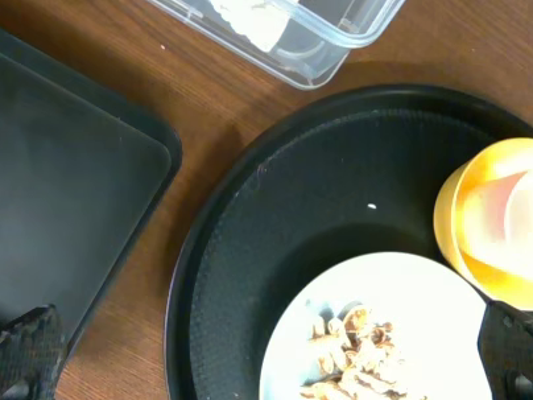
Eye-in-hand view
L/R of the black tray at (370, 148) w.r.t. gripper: right
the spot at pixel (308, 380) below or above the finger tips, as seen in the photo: below
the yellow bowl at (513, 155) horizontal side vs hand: right
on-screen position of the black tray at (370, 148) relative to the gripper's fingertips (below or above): above
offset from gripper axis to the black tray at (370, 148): right by 7.4 centimetres, then down by 5.6 centimetres
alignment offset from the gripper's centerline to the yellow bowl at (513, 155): right by 17.1 centimetres, then down by 4.8 centimetres
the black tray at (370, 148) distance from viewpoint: 33.4 centimetres
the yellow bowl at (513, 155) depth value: 30.4 centimetres
